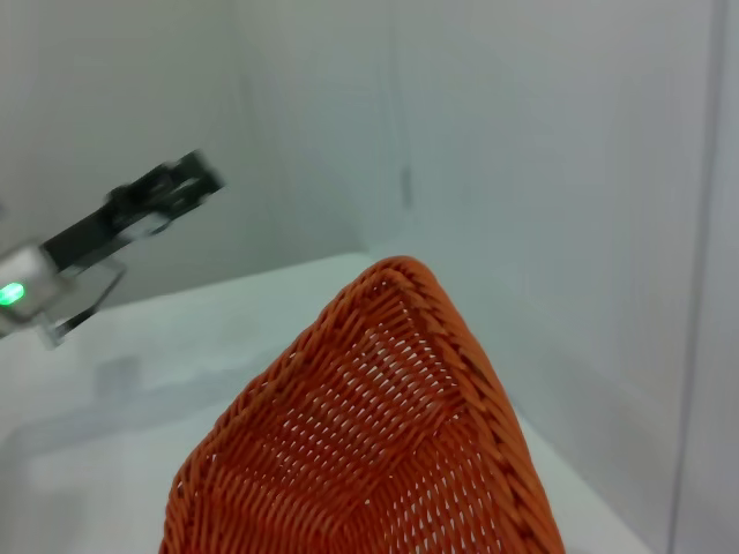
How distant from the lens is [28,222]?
41.69 inches

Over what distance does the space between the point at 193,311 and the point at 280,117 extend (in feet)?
1.463

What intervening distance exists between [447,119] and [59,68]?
27.63 inches

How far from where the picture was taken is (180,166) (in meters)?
0.573

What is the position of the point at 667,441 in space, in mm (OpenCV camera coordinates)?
(172, 97, 418)

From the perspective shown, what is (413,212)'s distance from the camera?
0.721 meters

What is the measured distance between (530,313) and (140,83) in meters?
0.782

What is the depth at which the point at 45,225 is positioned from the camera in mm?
1070

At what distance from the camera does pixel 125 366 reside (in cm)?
71.8

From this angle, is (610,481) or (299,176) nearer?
(610,481)

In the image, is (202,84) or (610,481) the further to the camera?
(202,84)

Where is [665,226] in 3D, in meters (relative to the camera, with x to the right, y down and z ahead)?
(0.152, -0.027, 0.371)

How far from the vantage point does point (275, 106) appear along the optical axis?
1.147 metres

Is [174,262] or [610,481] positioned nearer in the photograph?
[610,481]

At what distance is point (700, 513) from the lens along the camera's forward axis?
1.343 ft

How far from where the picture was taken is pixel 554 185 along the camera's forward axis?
46.1 cm

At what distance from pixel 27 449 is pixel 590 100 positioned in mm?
536
